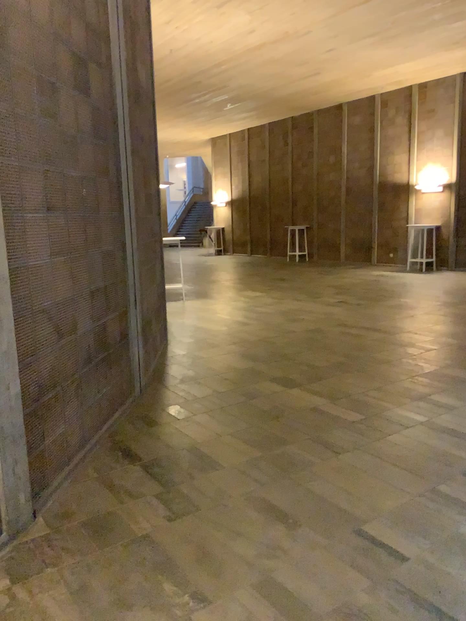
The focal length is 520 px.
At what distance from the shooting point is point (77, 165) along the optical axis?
323cm

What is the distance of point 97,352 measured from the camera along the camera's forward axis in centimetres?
356

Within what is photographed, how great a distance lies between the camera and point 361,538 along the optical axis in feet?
8.01

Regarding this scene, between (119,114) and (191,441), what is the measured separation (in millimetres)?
2557

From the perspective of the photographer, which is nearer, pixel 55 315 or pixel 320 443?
pixel 55 315

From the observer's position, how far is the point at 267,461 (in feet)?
10.7

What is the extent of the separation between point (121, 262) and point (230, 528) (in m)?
2.27

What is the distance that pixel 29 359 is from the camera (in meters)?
2.64

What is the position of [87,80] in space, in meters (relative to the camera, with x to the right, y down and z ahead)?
(-0.96, -1.48, 3.42)

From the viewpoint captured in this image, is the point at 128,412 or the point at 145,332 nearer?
the point at 128,412

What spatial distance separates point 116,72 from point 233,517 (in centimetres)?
329

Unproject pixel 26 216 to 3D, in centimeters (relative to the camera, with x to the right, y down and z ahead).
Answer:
(-104, -45, 262)

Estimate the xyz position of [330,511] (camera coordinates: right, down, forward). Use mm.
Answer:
(508, 1078, 2670)

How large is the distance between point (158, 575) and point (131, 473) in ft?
3.11

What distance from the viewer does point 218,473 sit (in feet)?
10.2

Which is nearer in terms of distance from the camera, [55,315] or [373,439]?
[55,315]

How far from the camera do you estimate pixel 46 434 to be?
2.83 m

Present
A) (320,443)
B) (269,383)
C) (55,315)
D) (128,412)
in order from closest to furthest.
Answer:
(55,315) < (320,443) < (128,412) < (269,383)

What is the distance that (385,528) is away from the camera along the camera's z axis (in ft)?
8.23

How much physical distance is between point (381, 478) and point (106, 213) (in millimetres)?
2560

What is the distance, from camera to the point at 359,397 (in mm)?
4281

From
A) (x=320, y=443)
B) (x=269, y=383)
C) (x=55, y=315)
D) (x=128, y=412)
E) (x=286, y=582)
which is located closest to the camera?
(x=286, y=582)

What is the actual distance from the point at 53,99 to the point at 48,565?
7.93 feet
